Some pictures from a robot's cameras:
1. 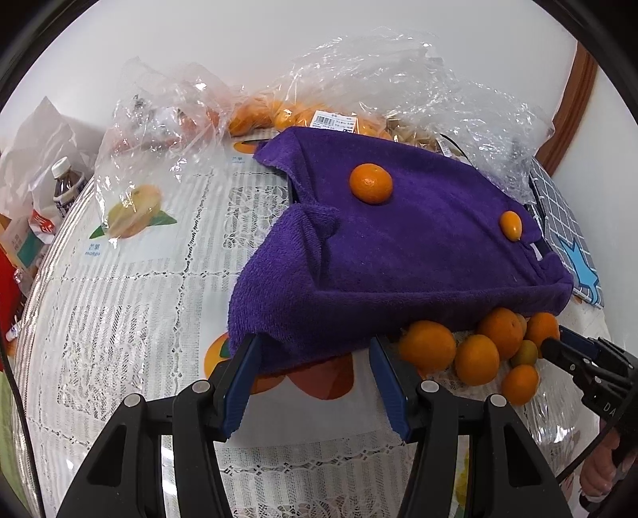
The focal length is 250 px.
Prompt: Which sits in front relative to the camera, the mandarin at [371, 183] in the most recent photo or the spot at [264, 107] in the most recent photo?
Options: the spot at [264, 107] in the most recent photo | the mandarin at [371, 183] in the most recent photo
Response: the mandarin at [371, 183] in the most recent photo

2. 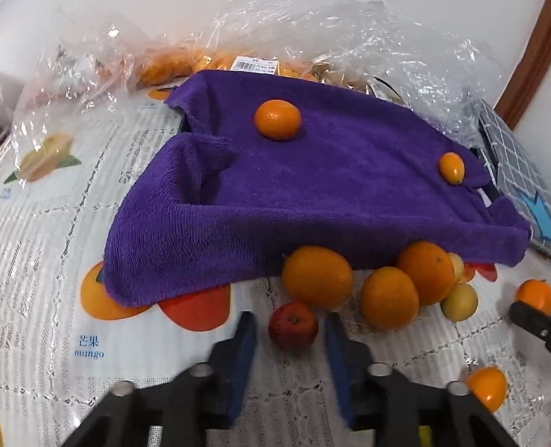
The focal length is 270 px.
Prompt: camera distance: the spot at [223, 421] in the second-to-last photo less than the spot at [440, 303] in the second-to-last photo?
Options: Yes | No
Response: Yes

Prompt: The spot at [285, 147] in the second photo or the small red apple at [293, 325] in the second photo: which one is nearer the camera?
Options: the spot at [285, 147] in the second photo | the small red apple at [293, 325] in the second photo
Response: the small red apple at [293, 325] in the second photo

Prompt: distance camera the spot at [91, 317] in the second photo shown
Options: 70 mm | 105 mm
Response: 105 mm

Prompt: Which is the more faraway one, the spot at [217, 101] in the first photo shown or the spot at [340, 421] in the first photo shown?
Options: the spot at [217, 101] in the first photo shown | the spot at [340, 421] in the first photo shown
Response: the spot at [217, 101] in the first photo shown

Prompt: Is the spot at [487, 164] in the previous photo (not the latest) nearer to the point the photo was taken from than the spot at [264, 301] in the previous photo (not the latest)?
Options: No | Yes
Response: No

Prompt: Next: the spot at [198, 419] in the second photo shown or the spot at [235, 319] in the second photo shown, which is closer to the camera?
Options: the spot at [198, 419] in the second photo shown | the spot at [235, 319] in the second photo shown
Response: the spot at [198, 419] in the second photo shown

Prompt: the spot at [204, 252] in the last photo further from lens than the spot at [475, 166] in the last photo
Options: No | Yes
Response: No

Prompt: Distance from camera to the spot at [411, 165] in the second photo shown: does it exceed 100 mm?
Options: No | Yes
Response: Yes

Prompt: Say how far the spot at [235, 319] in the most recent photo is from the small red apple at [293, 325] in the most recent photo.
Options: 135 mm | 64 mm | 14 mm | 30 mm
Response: 30 mm

